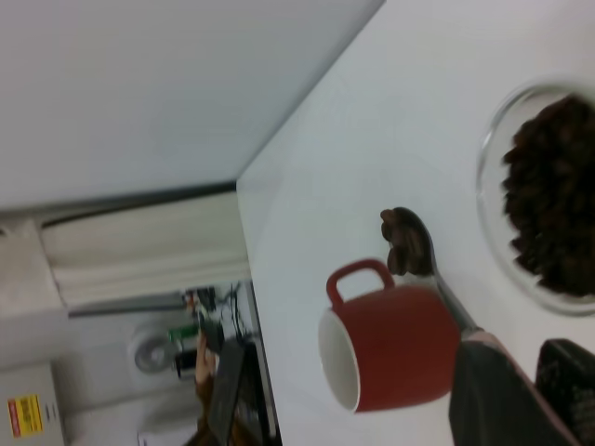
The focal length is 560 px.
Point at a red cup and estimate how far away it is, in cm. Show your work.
Pixel: (389, 341)
Edges: (319, 340), (457, 326)
Apparent span = √((457 − 319)² + (340 − 326)²) = 139 px
Real span ≈ 10.6 cm
Distance = focal length × real span ÷ apparent span = 560 × 10.6 ÷ 139 = 42.7 cm
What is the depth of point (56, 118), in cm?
62.3
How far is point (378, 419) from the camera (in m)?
0.587
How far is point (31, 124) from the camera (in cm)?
63.0
